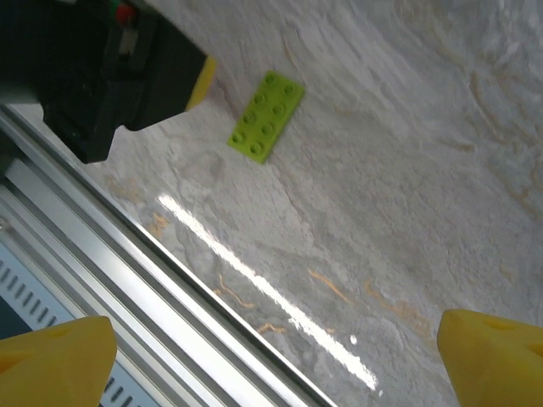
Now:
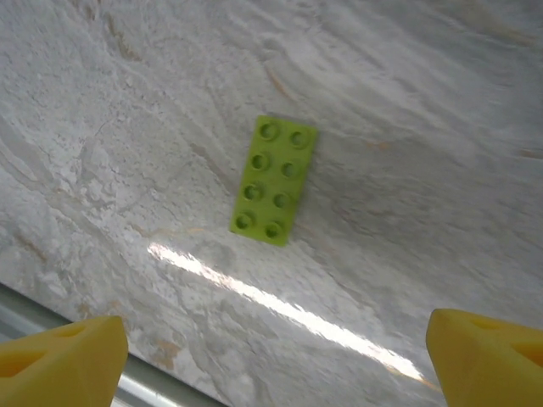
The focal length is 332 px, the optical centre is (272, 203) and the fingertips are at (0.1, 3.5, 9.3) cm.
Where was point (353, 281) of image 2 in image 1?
[301, 202]
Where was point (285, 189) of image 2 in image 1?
[271, 122]
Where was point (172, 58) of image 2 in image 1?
[221, 16]
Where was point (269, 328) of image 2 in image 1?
[234, 222]
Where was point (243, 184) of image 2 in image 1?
[244, 113]
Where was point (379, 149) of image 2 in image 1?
[344, 115]
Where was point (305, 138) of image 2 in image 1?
[294, 91]
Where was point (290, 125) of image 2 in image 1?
[287, 81]
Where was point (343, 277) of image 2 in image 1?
[295, 198]
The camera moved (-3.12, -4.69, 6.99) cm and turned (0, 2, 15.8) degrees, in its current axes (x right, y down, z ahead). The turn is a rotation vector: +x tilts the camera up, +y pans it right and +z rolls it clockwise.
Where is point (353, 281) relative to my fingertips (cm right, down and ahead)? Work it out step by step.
Match in image 1: (301, 202)
Lens distortion: small
With the camera's turn undone = (301, 202) rotated by (0, -2, -15.8) degrees = (288, 196)
Disparity in y = 196 - 281 = -85 px
Pixels from centre = 196 - 203 = -7 px
Depth = (focal length × move down - pixels from centre × move ahead) / disparity = (332 × (-4.69) - (-7) × 6.99) / (-85) = (-1557.08 - (-48.93)) / (-85) = -1508.15 / (-85) = 17.7 cm
Right of the camera = (x - centre x) × depth / focal length = (353 - 272) × 17.7 / 332 = 4.3 cm
Down from the camera = (y - centre y) × depth / focal length = (281 - 203) × 17.7 / 332 = 4.2 cm
From the fingertips = (right, down, depth) - fingertips = (4.3, 4.2, 17.7) - (0.1, 3.5, 9.3) = (4.2, 0.7, 8.4) cm
Between the fingers? no
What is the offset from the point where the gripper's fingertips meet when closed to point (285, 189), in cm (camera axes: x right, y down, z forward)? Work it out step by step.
Match in image 1: (271, 122)
Lens distortion: small
With the camera's turn undone = (271, 122) rotated by (0, -2, -15.8) degrees = (237, 127)
Disparity in y = 127 - 189 = -62 px
Pixels from centre = 127 - 203 = -76 px
Depth = (focal length × move down - pixels from centre × move ahead) / disparity = (332 × (-4.69) - (-76) × 6.99) / (-62) = (-1557.08 - (-531.24)) / (-62) = -1025.84 / (-62) = 16.5 cm
Right of the camera = (x - centre x) × depth / focal length = (285 - 272) × 16.5 / 332 = 0.6 cm
Down from the camera = (y - centre y) × depth / focal length = (189 - 203) × 16.5 / 332 = -0.7 cm
From the fingertips = (right, down, depth) - fingertips = (0.6, -0.7, 16.5) - (0.1, 3.5, 9.3) = (0.5, -4.2, 7.2) cm
Between the fingers? no
